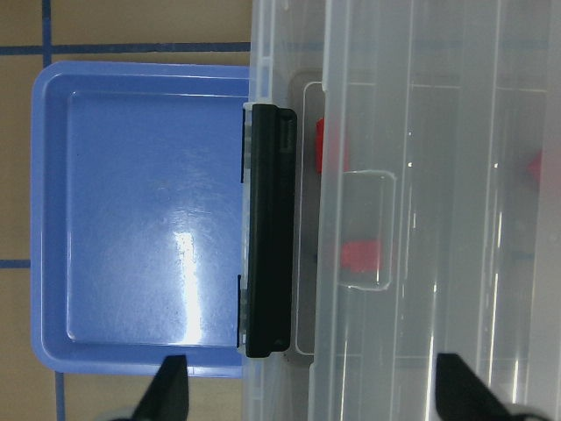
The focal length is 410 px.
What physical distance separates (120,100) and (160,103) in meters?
0.045

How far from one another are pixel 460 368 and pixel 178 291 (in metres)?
0.374

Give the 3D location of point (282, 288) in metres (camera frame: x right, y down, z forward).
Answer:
(-0.001, 0.057, 0.293)

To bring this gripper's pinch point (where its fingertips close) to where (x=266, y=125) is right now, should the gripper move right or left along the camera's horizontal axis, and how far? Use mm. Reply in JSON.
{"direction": "left", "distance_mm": 24}

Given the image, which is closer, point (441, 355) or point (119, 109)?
point (441, 355)

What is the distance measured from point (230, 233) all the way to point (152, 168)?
113 millimetres

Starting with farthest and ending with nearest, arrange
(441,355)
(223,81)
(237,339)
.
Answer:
(223,81) → (237,339) → (441,355)

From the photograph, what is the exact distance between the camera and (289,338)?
29.8cm

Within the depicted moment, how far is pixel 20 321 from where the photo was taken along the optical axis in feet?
1.512

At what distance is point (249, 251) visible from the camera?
286mm

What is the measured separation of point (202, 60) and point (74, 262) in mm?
268

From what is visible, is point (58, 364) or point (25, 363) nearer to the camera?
point (58, 364)

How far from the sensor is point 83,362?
43.6 cm

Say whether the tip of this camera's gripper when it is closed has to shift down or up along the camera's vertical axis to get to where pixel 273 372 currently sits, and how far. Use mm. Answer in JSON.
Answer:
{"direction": "down", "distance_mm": 63}

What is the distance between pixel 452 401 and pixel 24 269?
477 millimetres

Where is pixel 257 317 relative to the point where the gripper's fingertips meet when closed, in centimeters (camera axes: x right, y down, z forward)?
(-3.1, 1.7, 12.5)

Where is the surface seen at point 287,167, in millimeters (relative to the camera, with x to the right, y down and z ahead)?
(3, -30, 293)

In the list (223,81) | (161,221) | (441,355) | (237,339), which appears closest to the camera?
(441,355)

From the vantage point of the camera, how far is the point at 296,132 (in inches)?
11.74

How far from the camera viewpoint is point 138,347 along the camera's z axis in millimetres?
458

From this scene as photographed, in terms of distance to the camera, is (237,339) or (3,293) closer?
(237,339)

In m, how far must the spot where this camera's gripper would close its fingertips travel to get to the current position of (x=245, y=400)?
0.162

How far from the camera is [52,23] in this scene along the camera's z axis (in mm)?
447

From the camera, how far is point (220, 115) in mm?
450

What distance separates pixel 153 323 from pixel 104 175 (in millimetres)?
174

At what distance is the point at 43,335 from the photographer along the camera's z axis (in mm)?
436

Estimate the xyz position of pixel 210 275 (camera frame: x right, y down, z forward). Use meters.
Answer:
(-0.083, 0.074, 0.458)
